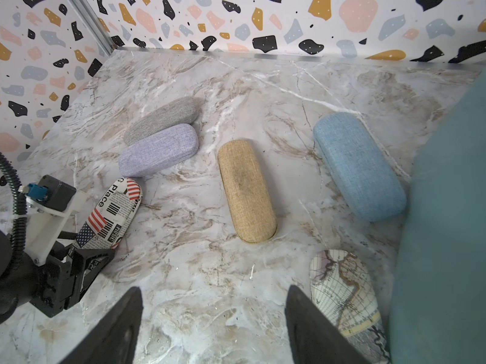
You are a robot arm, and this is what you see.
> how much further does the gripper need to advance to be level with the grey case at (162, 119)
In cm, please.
Around 34.6 cm.
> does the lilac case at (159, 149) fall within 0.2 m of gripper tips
No.
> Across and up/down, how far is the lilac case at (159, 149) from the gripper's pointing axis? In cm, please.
10.4 cm left, then 3.2 cm down.
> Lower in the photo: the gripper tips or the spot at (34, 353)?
The spot at (34, 353).
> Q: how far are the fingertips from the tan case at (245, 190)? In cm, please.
Around 20.3 cm.
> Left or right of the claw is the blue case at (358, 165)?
Right.
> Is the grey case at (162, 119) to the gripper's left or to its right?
Left.
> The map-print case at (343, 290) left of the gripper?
No.
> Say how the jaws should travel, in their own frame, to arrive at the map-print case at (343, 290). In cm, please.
13.3 cm right, then 10.0 cm down, then 8.0 cm forward.
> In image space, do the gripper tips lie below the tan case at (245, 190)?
Yes.
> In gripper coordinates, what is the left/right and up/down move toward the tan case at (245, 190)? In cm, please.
4.3 cm right, then 5.2 cm down.
